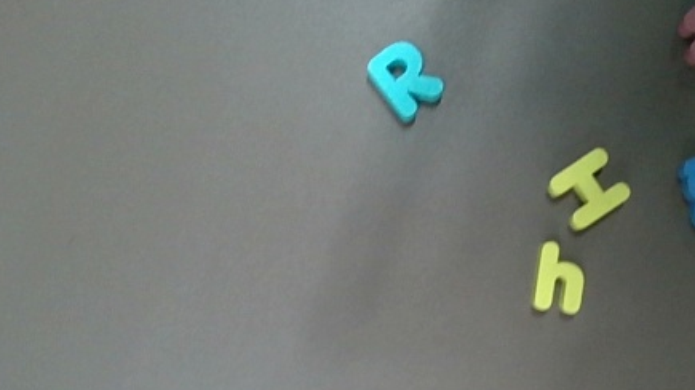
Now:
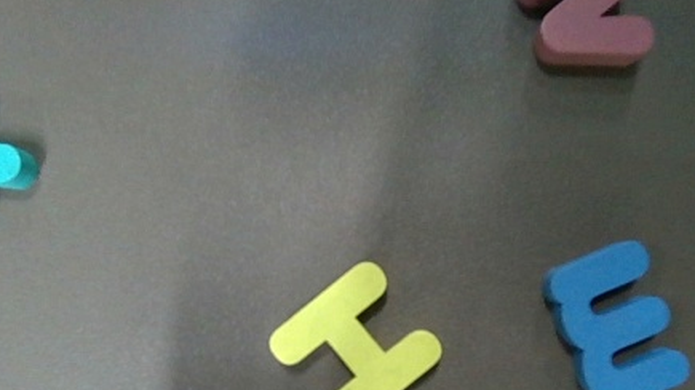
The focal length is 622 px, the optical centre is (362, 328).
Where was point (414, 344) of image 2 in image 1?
[618, 189]
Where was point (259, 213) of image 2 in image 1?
[545, 123]
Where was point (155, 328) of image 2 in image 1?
[489, 174]
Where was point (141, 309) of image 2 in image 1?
[483, 164]
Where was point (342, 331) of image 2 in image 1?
[584, 180]
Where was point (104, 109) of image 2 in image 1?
[477, 67]
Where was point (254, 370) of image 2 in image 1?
[535, 199]
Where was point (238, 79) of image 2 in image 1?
[543, 59]
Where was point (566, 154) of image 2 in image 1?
[694, 107]
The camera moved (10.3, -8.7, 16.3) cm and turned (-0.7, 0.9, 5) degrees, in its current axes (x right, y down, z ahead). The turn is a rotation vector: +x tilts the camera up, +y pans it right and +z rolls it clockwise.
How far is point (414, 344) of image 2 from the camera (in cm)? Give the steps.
Match in image 1: (618, 189)
Lens distortion: small
Corrected for the turn = (618, 189) rotated by (0.7, -0.9, -5) degrees = (594, 161)
Shift in y = 161 - 344 = -183 px
Pixels from centre = 161 - 328 = -167 px
Depth = (focal length * move down - pixels from centre * move ahead) / shift = (622 * (-8.7) - (-167) * 16.3) / (-183) = (-5411.4 - (-2722.1)) / (-183) = -2689.3 / (-183) = 14.7 cm
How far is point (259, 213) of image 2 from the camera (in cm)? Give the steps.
Match in image 1: (545, 123)
Lens distortion: small
Corrected for the turn = (545, 123) rotated by (0.7, -0.9, -5) degrees = (516, 101)
Shift in x = 516 - 259 = 257 px
Pixels from centre = 516 - 362 = 154 px
Depth = (focal length * move right - pixels from centre * move ahead) / shift = (622 * 10.3 - 154 * 16.3) / 257 = (6406.6 - 2510.2) / 257 = 3896.4 / 257 = 15.2 cm
